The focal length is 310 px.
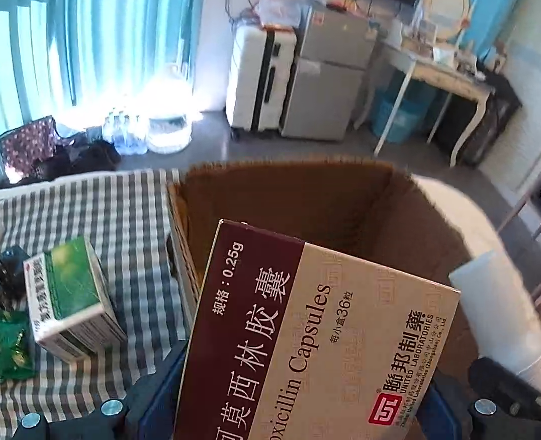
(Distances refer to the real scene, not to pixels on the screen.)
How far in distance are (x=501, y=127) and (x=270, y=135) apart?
5.433ft

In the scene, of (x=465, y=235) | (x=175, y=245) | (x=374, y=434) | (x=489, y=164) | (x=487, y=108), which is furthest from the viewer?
(x=489, y=164)

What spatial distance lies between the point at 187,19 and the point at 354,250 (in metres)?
1.743

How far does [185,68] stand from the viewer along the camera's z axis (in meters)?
1.653

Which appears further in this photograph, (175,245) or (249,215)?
(249,215)

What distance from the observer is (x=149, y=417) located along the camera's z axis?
6.4cm

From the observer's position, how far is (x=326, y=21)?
1271 mm

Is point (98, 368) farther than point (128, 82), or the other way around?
point (128, 82)

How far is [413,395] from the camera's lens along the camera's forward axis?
7.6 centimetres

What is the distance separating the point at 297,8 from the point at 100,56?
3.862 feet

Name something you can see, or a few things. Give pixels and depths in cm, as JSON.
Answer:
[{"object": "open cardboard box", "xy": [288, 199], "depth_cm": 28.8}, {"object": "amoxicillin carton", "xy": [309, 371], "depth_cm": 8.0}]

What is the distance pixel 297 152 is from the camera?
1.670 metres

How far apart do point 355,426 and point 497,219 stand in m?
2.107

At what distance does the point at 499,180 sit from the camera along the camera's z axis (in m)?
1.884

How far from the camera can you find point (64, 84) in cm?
151.2

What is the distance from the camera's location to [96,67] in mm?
1553

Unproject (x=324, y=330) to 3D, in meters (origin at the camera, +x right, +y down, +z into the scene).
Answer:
(0.015, 0.030, 0.081)

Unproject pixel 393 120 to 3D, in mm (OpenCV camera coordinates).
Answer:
(765, -654, 1801)
